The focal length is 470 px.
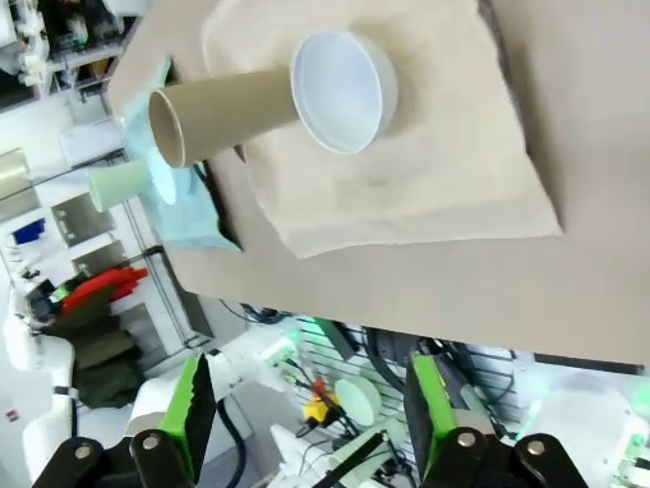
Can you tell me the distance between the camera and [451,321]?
53.1 cm

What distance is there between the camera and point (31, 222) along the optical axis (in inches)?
128.75

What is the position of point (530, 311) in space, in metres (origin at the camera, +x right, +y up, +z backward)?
(0.202, -0.064, -0.423)

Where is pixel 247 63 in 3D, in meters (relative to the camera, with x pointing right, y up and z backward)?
(-0.104, 0.250, -0.604)

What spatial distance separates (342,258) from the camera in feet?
2.185

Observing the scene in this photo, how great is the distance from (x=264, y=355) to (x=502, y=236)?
0.750 metres

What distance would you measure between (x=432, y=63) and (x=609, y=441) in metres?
0.510

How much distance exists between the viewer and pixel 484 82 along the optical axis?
0.348m

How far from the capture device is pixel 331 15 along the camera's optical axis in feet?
1.461

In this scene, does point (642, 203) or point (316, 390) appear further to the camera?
point (316, 390)

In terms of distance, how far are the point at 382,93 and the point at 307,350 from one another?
2.539 feet

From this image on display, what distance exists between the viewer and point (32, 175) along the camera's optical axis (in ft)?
10.659

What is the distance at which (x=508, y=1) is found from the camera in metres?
0.302

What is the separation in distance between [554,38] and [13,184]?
3.953m

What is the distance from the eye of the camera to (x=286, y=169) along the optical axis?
58.2cm

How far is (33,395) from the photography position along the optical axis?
3302 millimetres

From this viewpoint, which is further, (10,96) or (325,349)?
(10,96)

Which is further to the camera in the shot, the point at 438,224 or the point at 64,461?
the point at 438,224

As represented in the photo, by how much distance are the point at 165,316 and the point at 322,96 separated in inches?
141.52

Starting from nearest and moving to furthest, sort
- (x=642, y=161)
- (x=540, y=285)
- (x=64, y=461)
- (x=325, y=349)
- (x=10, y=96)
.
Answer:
(x=64, y=461), (x=642, y=161), (x=540, y=285), (x=325, y=349), (x=10, y=96)

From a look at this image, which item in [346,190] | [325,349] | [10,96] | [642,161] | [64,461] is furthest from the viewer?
[10,96]

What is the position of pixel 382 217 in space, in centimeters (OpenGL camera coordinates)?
(6.1, 2.8, -48.7)

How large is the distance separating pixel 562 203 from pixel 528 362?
35.5cm
